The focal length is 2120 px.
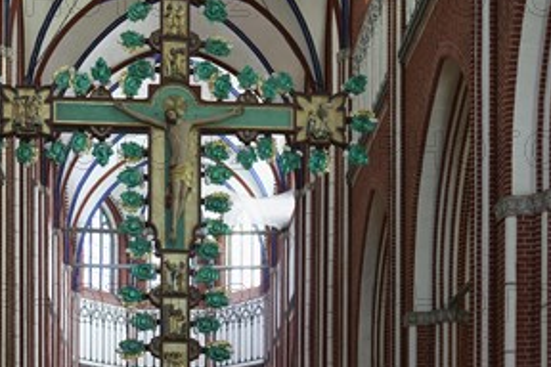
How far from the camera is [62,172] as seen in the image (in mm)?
62870

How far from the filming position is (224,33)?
54192 mm

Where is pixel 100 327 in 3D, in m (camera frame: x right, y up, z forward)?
(-6.09, -5.03, 73.50)

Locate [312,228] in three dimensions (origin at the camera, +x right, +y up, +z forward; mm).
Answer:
(879, -1062, 50058)

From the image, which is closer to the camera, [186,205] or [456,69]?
[186,205]

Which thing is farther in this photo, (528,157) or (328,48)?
(328,48)

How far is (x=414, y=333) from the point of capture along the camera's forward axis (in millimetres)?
31879

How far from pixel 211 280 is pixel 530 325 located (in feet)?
13.2

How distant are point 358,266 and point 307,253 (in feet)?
37.2

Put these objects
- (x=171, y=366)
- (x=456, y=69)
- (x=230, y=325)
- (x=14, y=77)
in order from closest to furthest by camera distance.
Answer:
(x=171, y=366) → (x=456, y=69) → (x=14, y=77) → (x=230, y=325)

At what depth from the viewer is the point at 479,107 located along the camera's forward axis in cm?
2458

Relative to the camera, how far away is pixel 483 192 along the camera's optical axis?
956 inches

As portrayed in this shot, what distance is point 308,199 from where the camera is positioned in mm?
51875

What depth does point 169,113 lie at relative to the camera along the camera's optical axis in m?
22.8

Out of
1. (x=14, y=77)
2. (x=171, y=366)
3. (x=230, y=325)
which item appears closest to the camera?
(x=171, y=366)

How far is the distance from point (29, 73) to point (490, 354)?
990 inches

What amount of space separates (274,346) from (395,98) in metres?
33.3

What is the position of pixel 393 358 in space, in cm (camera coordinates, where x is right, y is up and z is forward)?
(187, -278, 3369)

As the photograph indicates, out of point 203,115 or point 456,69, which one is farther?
point 456,69

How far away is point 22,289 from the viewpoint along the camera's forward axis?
45742 mm

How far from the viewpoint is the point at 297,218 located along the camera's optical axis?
55301 millimetres

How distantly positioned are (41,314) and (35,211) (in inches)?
136

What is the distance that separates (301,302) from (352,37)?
1250 cm
